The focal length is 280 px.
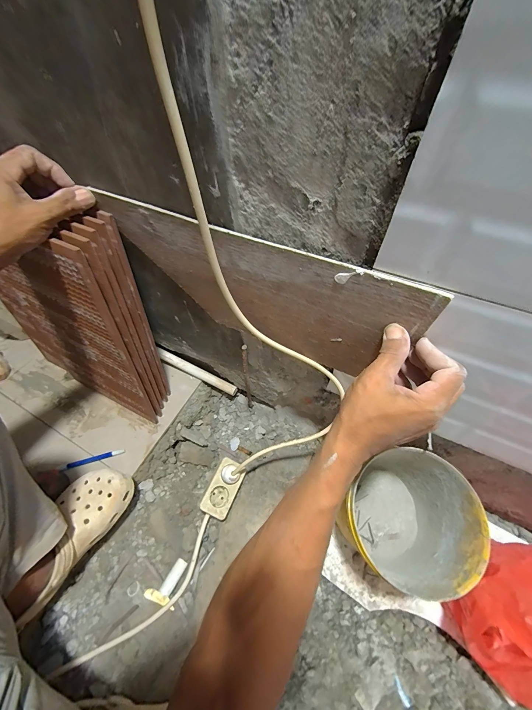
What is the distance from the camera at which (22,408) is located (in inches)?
24.89

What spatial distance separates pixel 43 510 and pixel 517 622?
0.648 meters

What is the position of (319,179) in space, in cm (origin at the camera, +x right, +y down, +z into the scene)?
(4.1, -13.6, 21.3)

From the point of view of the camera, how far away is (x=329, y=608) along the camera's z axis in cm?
51.0

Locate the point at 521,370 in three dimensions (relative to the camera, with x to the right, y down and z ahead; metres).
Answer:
(0.235, 0.014, 0.254)

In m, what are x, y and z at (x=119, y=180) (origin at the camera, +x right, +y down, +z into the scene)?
(-0.158, -0.189, 0.298)

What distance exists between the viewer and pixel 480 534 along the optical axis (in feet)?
1.283

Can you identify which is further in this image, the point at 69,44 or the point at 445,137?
the point at 69,44

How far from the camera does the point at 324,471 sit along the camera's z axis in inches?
9.71

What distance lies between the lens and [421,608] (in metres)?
0.490

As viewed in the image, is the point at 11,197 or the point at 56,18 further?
the point at 11,197

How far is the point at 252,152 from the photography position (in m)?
0.218

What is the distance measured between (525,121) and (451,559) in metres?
0.524

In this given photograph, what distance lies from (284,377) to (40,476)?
0.491 meters

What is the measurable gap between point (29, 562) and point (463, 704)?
71.9cm

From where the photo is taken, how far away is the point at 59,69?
0.231 metres

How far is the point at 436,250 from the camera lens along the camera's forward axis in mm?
204

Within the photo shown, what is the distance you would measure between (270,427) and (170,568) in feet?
1.057

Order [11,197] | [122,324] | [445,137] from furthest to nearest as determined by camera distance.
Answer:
[122,324]
[11,197]
[445,137]

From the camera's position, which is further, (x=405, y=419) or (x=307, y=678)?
(x=307, y=678)

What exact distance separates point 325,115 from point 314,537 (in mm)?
317

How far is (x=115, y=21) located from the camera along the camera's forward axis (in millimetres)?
192

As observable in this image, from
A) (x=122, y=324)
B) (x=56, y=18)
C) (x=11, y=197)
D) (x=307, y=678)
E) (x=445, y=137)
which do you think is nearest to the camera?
(x=445, y=137)
